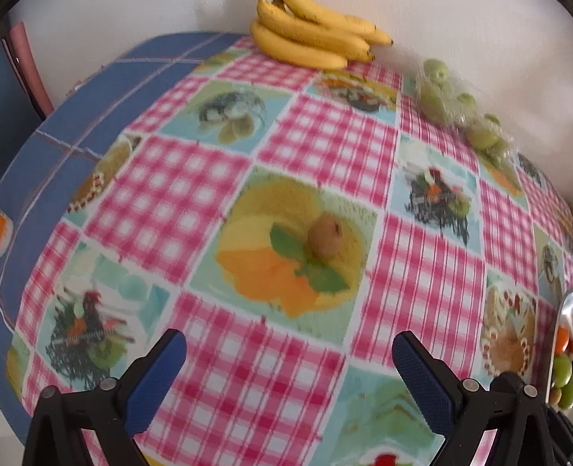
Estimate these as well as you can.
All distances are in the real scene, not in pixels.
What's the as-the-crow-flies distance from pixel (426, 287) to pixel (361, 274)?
Around 6.2 cm.
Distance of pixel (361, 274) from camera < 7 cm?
Nope.
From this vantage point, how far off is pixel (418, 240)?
Around 19.8 cm.
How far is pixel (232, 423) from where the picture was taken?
Around 12.4 cm.
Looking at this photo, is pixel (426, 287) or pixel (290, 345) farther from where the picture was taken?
Pixel (426, 287).
